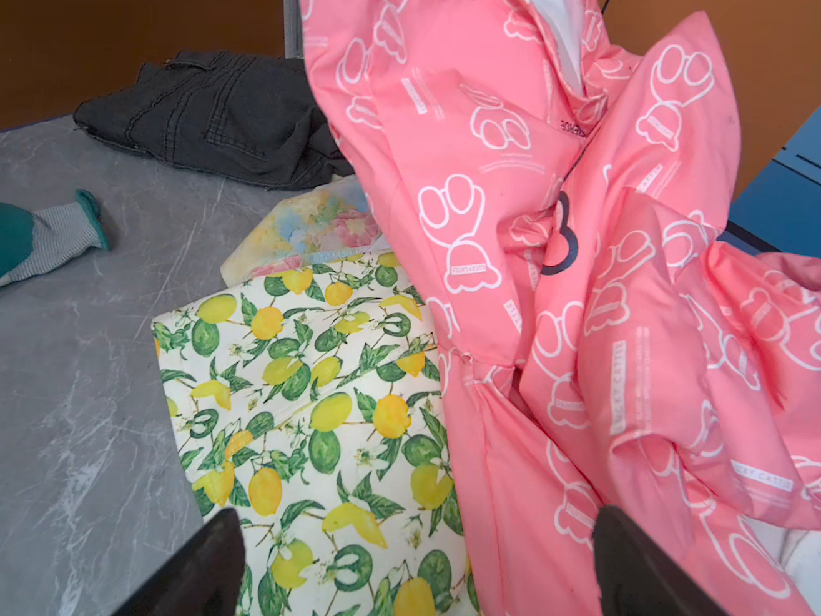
From the middle of the image, which direction, right or left, should a sideways sweep go so that it meets the pastel fabric at <667, 375> on its way to the border?
Right.
From which side should air be blown at the pastel fabric at <667, 375> to move it away from the photo's middle, left or right?
Left.
